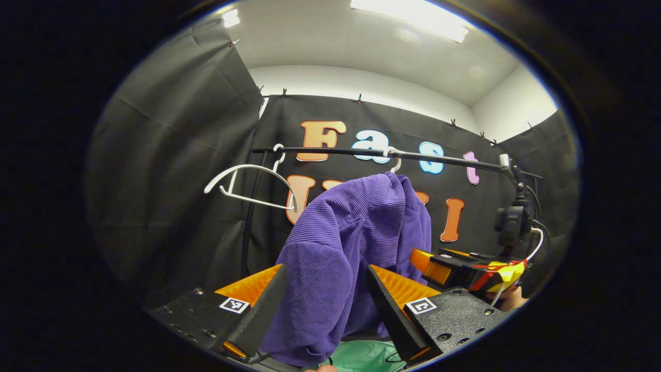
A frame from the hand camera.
**Question:** what is distance of the point at (210, 284) to the camera
**Answer:** 21.4 inches

**Question:** Is it the point at (311, 286) or the point at (417, 286) that's closer to the camera?
**Answer:** The point at (417, 286)

**Question:** need distance the point at (210, 284) to the point at (311, 286)
**Answer:** 32.4 inches

**Question:** Of the point at (445, 94) and the point at (208, 255), which one is farther from the camera?
**Answer:** The point at (445, 94)

